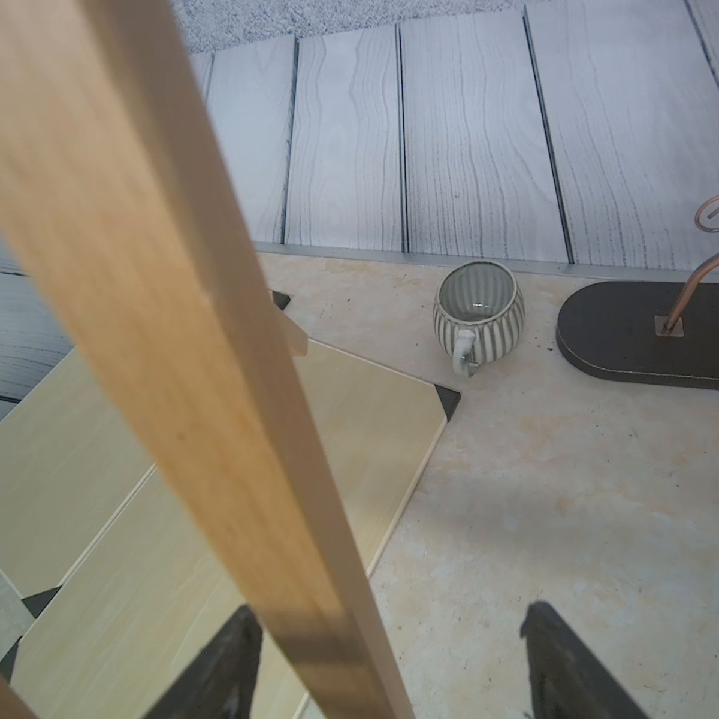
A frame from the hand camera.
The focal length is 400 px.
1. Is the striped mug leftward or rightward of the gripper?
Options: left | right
right
